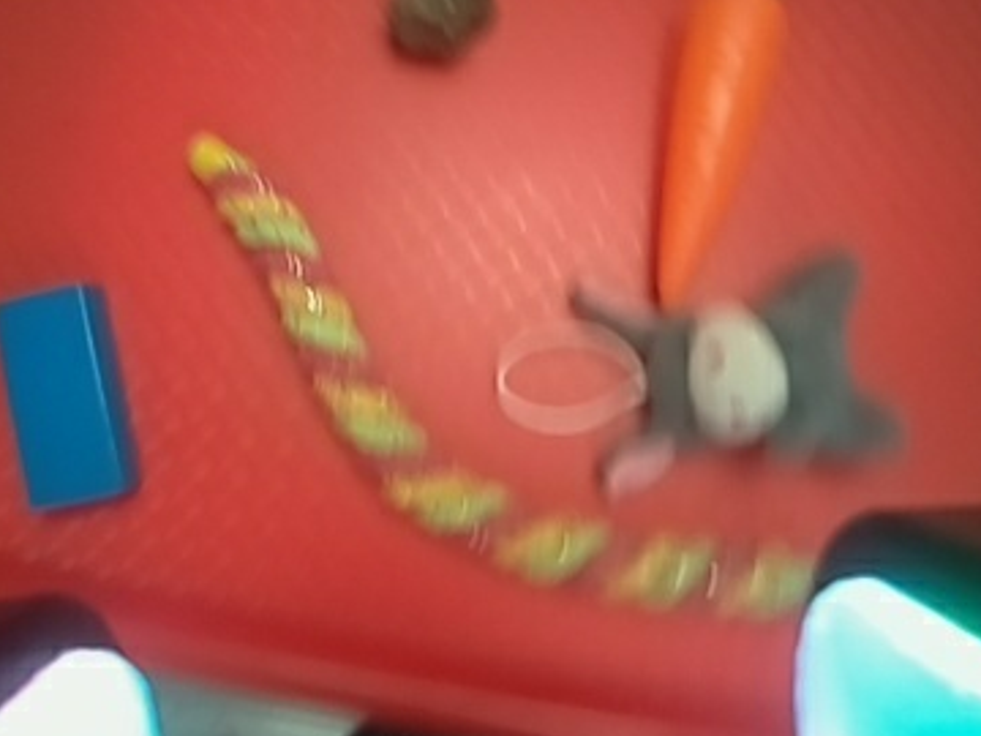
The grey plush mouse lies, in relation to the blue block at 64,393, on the right side of it in the image.
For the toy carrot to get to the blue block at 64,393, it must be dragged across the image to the left.
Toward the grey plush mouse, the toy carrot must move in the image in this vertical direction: down.
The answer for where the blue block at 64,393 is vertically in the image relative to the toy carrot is down.
